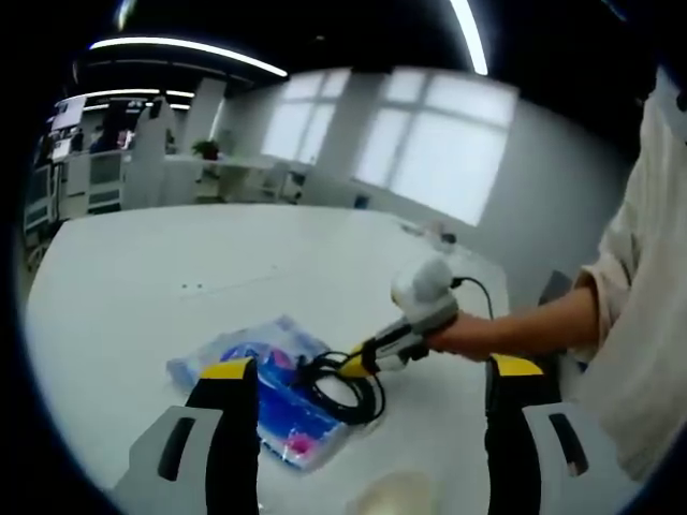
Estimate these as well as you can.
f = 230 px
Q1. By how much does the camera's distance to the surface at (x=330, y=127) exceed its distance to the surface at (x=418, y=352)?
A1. 2.601 meters

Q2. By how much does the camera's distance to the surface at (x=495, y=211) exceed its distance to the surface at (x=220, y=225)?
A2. 1.416 meters

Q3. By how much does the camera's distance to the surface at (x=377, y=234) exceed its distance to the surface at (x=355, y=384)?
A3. 0.889 meters

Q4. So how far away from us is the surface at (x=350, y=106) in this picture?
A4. 2.647 meters

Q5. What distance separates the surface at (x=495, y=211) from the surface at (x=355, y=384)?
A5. 2.330 meters

